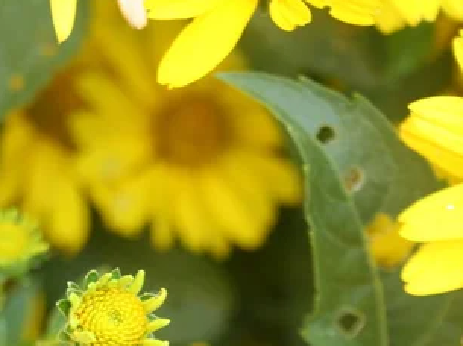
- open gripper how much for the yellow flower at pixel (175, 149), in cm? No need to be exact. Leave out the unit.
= 5
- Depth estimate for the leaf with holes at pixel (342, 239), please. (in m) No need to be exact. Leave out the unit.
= 0.24
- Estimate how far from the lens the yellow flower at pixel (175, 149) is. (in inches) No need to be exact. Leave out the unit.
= 13
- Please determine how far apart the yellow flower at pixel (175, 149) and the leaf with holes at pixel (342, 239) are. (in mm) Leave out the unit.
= 103
